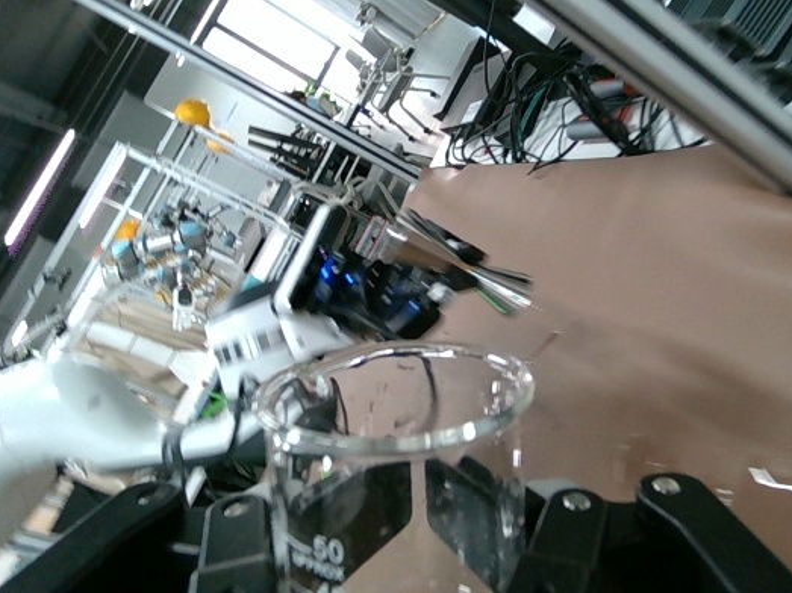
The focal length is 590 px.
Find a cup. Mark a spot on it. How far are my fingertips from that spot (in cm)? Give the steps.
Where the fingertips would meet: at (422, 445), depth ≈ 16.4 cm
Cup: at (394, 448), depth ≈ 10.2 cm
Ahead = object depth − fingertip depth = 10.2 − 16.4 = -6.2 cm
Right of the fingertips ≈ -0.1 cm
Down from the fingertips ≈ -2.2 cm
Straight-line distance = √(ahead² + right² + down²) = √((-6.2)² + (-0.1)² + (-2.2)²) = 6.6 cm
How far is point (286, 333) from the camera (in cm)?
32.8
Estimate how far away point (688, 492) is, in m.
0.105
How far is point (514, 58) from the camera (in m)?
1.195
